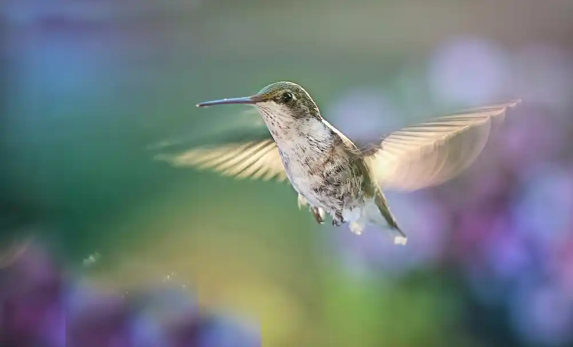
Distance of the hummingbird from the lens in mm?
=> 185 mm
